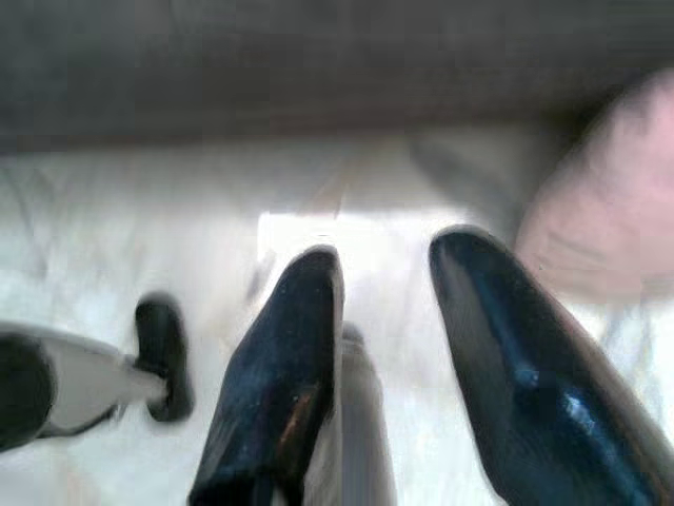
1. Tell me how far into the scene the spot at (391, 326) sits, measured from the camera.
Approximately 0.632 m.
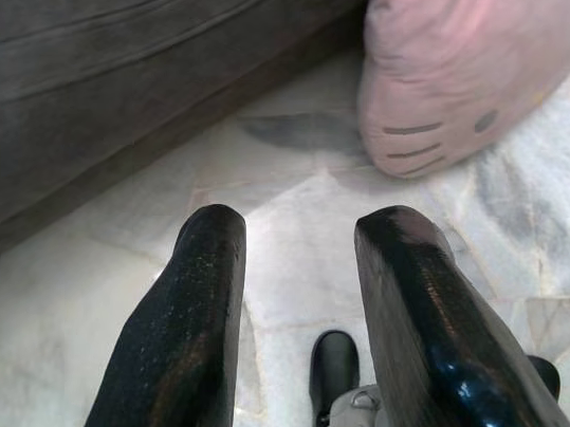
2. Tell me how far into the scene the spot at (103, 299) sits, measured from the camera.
Approximately 0.695 m.
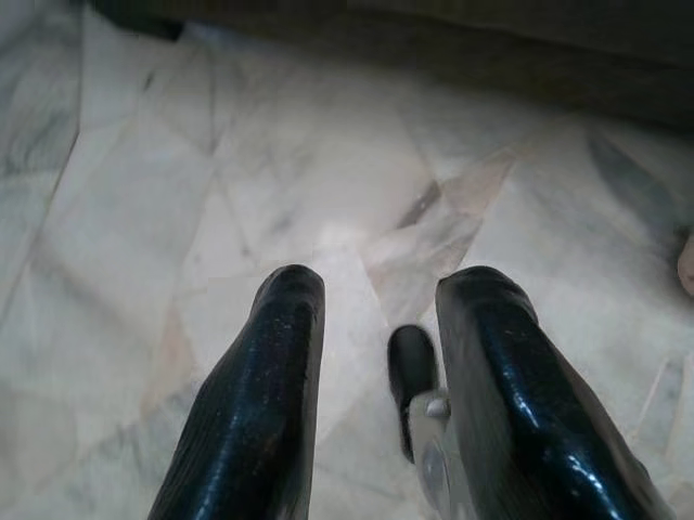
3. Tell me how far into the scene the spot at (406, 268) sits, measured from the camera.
Approximately 0.677 m.
